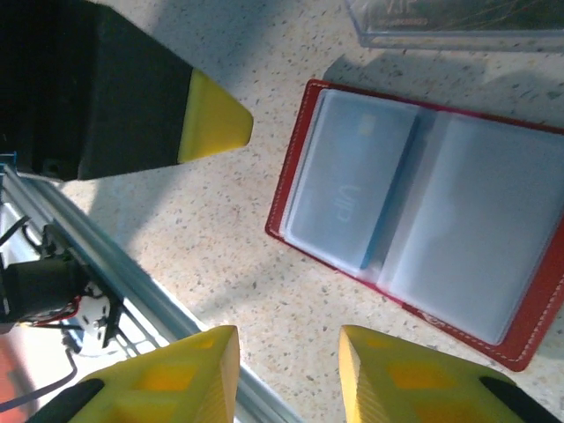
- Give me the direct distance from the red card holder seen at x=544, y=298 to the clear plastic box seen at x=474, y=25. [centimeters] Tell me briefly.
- About 12.6 centimeters, straight-line.
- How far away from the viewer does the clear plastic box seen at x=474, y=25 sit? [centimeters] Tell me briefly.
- About 15.8 centimeters.
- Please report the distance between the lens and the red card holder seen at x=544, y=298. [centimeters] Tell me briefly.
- Approximately 14.3 centimeters.
